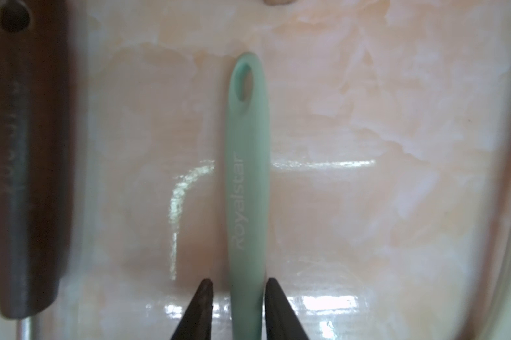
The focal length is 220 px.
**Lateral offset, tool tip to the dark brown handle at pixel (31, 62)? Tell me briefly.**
I'd say 73 millimetres left.

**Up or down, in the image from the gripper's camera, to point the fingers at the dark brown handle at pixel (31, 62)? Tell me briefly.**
That's a move up.

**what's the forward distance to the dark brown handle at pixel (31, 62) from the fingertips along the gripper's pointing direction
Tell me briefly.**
About 21 millimetres along the axis.

